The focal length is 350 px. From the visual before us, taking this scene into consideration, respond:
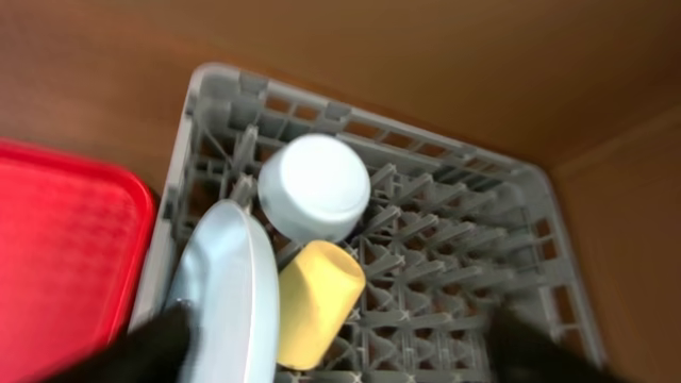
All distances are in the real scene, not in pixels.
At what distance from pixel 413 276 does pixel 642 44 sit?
1.421 feet

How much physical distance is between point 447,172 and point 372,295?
211mm

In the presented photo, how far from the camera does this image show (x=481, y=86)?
0.527 metres

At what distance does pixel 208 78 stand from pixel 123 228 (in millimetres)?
163

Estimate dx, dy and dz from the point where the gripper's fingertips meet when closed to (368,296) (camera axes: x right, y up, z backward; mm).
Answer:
(36, -86, -300)

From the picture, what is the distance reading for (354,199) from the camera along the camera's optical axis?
34.3cm

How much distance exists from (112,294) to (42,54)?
0.271m

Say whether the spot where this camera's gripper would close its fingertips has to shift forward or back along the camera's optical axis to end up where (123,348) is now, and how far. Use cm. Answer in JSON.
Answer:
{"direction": "back", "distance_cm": 3.0}

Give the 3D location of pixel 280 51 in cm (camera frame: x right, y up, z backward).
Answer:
(-7.8, 19.1, -47.2)

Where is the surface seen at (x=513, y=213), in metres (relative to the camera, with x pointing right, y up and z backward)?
(0.269, -0.035, -0.524)

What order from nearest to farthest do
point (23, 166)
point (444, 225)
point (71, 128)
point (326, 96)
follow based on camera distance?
point (23, 166), point (71, 128), point (444, 225), point (326, 96)

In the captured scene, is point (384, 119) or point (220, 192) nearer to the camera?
point (220, 192)

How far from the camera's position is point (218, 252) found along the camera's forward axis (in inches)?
10.63

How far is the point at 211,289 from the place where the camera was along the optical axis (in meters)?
0.270

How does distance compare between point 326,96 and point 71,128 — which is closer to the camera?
point 71,128

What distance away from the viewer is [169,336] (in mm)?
79

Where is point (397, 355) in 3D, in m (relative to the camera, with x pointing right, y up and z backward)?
(0.066, -0.180, -0.374)

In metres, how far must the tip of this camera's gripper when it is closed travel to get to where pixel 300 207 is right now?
0.228

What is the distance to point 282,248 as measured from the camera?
1.175ft

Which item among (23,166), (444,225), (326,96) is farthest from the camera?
(326,96)

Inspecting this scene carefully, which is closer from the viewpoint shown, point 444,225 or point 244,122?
point 244,122

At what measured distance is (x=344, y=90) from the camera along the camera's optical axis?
537 millimetres

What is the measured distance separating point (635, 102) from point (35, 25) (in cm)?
82.9

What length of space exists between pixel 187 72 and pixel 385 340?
396mm

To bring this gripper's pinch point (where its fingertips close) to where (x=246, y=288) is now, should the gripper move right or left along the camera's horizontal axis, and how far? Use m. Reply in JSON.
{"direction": "left", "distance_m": 0.049}

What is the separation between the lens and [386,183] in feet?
1.592

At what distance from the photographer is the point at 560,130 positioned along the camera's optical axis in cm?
61.6
